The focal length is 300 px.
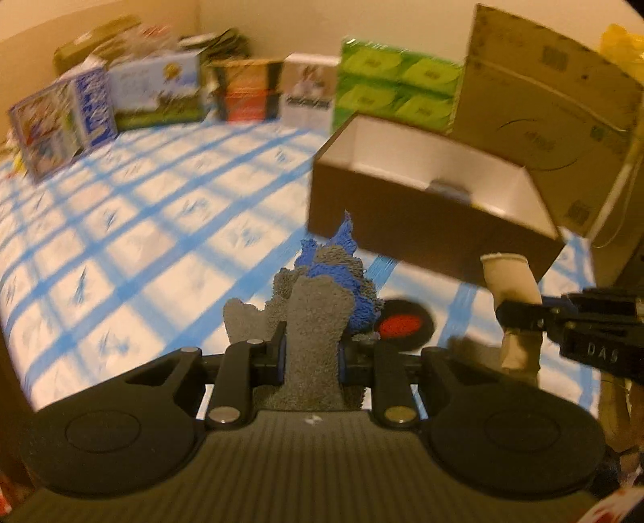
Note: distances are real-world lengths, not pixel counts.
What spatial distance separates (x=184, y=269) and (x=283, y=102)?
1.661 ft

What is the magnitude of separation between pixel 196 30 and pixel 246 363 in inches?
78.68

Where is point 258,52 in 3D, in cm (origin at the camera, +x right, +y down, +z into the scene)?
(-27.9, -103.9, 126.2)

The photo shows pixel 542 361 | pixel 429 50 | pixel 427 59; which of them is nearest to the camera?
pixel 542 361

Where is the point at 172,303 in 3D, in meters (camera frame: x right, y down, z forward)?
(-0.165, 0.057, 0.321)

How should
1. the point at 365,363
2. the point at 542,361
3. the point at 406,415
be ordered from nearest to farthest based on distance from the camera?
1. the point at 406,415
2. the point at 365,363
3. the point at 542,361

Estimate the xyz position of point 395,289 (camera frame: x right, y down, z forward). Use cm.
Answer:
(10.3, 4.3, 36.4)

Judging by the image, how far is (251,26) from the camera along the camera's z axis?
3.875 ft

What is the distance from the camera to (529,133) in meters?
0.461

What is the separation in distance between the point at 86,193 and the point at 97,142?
0.264 m

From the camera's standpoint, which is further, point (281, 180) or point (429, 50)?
point (429, 50)

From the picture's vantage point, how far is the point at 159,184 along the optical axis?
1.633 ft

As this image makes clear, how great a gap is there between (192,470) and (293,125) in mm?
756

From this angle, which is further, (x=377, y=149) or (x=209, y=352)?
(x=377, y=149)

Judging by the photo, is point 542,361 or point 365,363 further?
point 542,361

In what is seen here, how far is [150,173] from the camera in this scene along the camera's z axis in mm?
525

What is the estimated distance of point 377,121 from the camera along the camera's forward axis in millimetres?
509

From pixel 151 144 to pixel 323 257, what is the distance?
0.681 metres

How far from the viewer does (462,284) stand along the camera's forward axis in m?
0.378

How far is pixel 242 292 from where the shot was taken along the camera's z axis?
344mm

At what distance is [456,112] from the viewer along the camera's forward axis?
1.781 feet

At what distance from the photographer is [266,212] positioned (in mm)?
455

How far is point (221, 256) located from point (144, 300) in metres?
0.116
